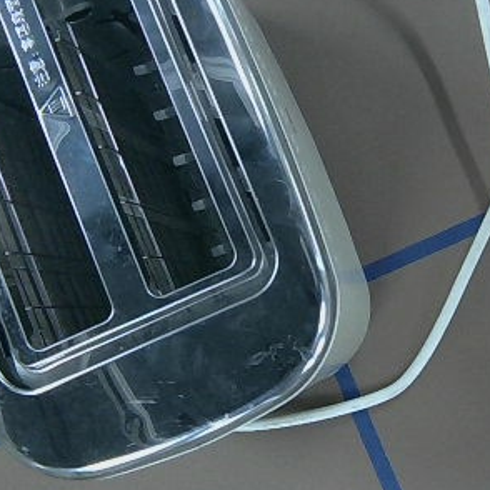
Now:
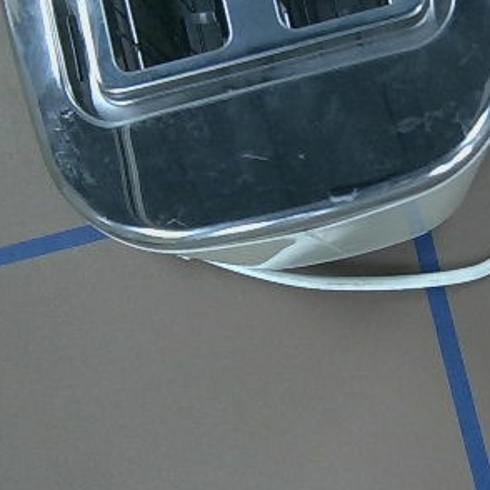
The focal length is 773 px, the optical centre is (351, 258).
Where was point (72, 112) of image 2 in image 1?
[2, 387]
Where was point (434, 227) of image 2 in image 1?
[347, 361]
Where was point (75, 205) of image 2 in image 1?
[17, 458]
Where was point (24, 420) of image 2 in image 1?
out of view
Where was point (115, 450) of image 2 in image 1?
out of view
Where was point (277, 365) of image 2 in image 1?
out of view
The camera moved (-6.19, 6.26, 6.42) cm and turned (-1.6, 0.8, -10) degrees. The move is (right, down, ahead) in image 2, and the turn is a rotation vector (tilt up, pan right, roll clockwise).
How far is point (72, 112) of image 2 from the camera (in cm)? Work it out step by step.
Match in image 1: (2, 387)
Lens distortion: small
Corrected for the turn = (2, 387) rotated by (1.6, -0.8, 10) degrees = (-25, 302)
Disparity in y = 302 − 112 = 190 px
Pixels from centre = 302 − 258 = 44 px
Depth = (focal length × move down − pixels from centre × move ahead) / disparity = (773 × 6.26 − 44 × 6.42) / 190 = (4838.98 − 282.48) / 190 = 4556.5 / 190 = 24.0 cm
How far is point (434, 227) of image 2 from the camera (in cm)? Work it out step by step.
Match in image 1: (347, 361)
Lens distortion: small
Corrected for the turn = (347, 361) rotated by (1.6, -0.8, 10) degrees = (320, 336)
Disparity in x = 320 − 434 = -114 px
Pixels from centre = 320 − 351 = -31 px
Depth = (focal length × move right − pixels from centre × move ahead) / disparity = (773 × (-6.19) − (-31) × 6.42) / (-114) = (-4784.87 − (-199.02)) / (-114) = -4585.85 / (-114) = 40.2 cm
